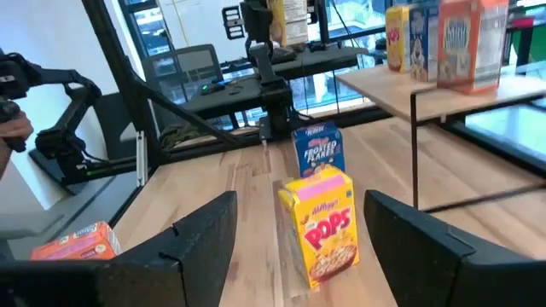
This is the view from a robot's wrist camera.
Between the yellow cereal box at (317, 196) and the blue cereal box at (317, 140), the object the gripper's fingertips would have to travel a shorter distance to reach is the yellow cereal box.
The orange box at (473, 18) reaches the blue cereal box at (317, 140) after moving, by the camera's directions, 18cm left, 15cm down and 9cm forward.
